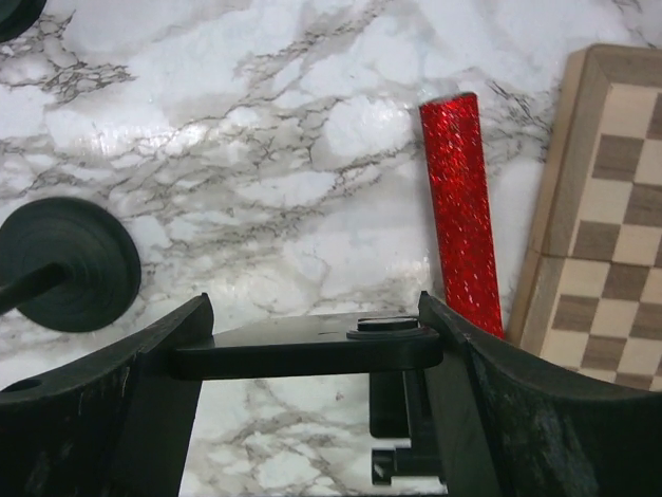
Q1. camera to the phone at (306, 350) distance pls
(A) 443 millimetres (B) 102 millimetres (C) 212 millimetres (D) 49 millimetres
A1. B

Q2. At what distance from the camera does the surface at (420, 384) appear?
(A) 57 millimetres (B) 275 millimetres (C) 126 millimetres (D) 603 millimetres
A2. B

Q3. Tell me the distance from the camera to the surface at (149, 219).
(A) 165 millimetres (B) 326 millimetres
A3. B

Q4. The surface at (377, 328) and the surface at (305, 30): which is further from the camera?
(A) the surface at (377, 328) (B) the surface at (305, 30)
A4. B

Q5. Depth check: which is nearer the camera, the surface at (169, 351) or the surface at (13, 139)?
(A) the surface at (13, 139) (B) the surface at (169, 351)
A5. B

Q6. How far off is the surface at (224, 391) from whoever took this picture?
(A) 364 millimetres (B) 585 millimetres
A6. A

